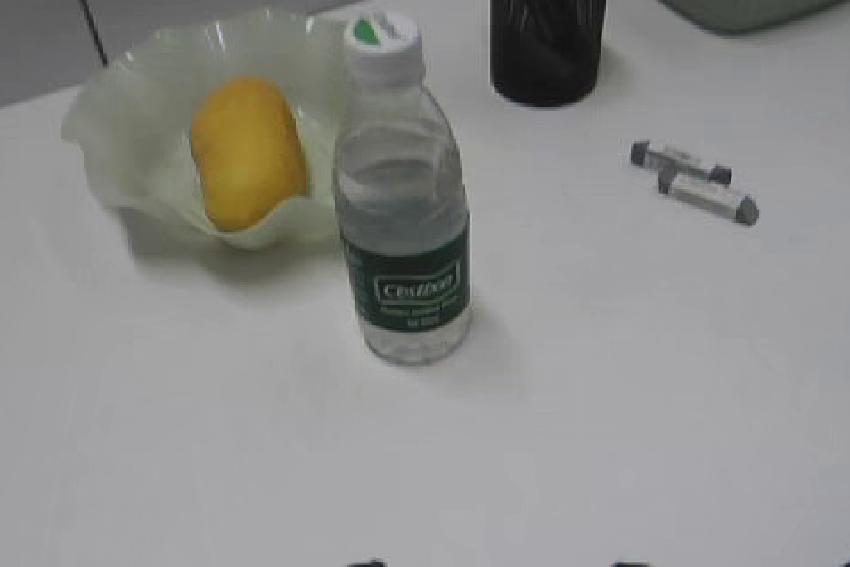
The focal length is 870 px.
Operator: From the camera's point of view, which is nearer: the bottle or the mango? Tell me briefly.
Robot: The bottle, by the look of it.
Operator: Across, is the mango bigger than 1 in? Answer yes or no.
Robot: yes
